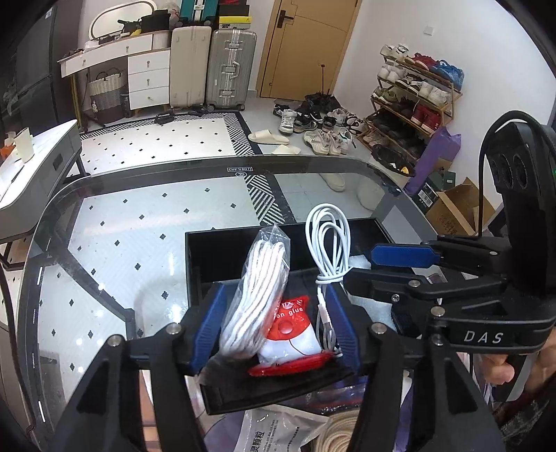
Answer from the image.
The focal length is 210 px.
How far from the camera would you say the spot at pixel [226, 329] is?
around 0.101 metres

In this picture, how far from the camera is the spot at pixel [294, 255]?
around 0.194 metres

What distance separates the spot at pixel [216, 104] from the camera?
around 1.470 metres

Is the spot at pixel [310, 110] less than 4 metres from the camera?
yes

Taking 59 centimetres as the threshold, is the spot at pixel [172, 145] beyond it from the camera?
yes

